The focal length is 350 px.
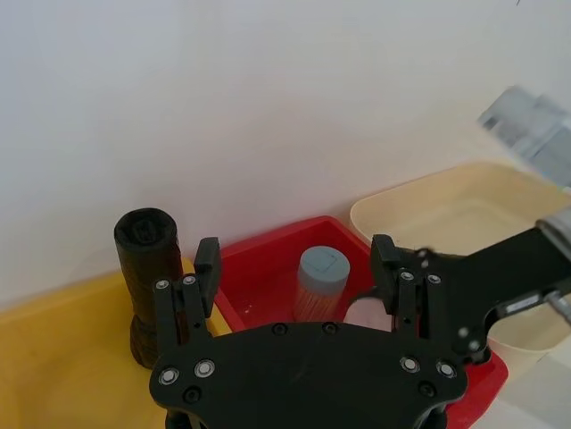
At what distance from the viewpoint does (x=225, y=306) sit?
1.054 ft

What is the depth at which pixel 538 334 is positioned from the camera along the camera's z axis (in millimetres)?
428

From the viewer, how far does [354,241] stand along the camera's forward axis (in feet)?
1.37

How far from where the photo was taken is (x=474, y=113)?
514 mm

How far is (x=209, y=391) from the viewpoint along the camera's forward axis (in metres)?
0.10

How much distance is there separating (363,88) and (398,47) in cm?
5.5

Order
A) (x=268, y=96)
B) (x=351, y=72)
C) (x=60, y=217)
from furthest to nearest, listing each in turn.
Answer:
(x=351, y=72) → (x=268, y=96) → (x=60, y=217)

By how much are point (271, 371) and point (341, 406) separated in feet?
0.07

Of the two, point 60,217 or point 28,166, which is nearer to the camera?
point 28,166

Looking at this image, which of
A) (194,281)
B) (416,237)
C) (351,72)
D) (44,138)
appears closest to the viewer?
(194,281)

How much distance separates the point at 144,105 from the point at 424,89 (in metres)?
0.33

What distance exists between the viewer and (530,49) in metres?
0.50

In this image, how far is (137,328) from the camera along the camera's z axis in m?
0.30

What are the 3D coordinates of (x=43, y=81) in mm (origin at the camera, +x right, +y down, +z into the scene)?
(-152, -84, 219)

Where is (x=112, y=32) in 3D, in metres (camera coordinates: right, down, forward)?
(-0.112, -0.119, 0.226)

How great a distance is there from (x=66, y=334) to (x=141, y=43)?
261 millimetres

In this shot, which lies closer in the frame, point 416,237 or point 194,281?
point 194,281

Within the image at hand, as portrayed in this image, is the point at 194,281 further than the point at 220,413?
Yes

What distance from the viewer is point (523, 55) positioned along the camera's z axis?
1.624 ft

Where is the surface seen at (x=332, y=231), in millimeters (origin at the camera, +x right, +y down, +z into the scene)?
(59, 20, 439)

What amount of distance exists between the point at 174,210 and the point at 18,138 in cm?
13.3

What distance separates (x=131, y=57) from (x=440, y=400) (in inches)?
10.33

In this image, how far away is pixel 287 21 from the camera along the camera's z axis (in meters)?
0.29
